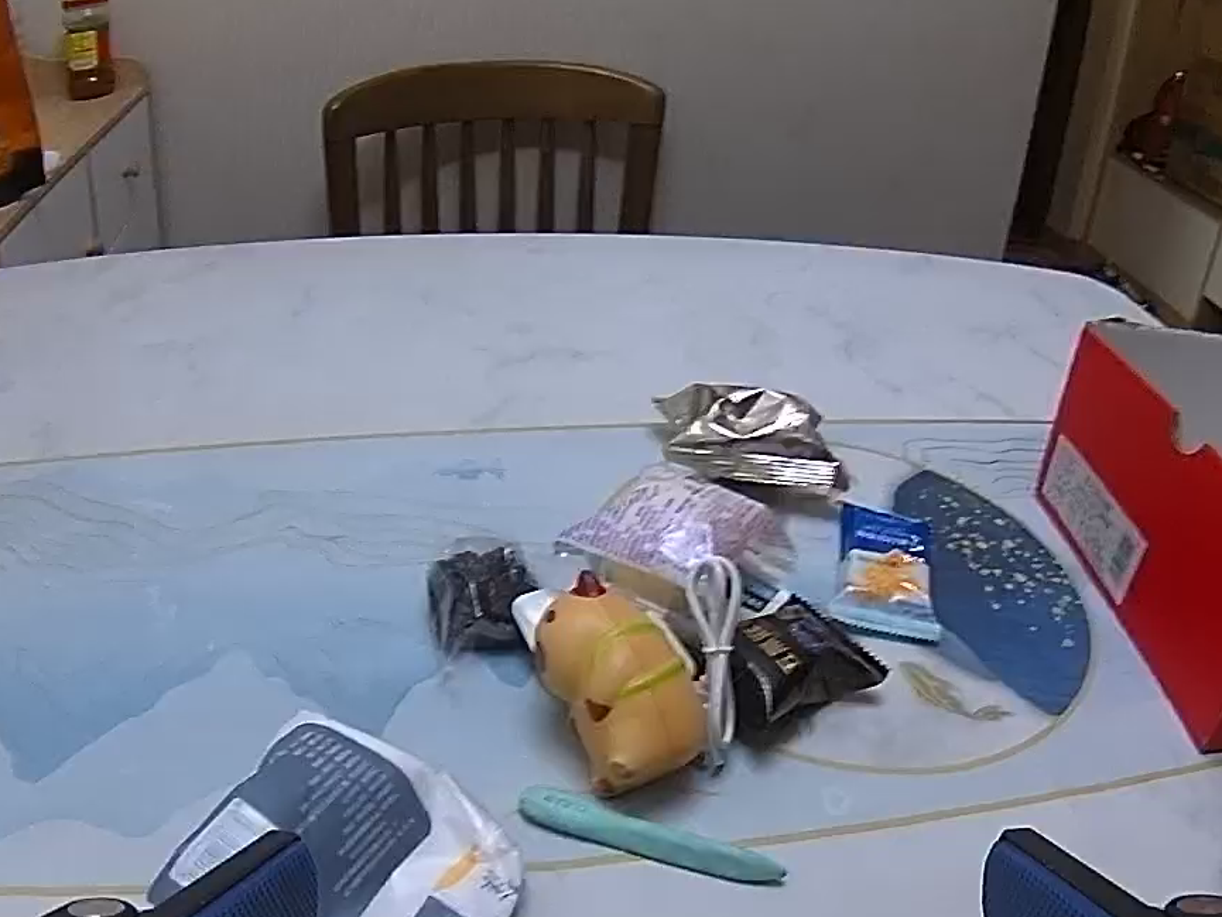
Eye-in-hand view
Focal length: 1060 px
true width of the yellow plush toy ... 4.5 centimeters
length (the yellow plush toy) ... 7.3 centimeters
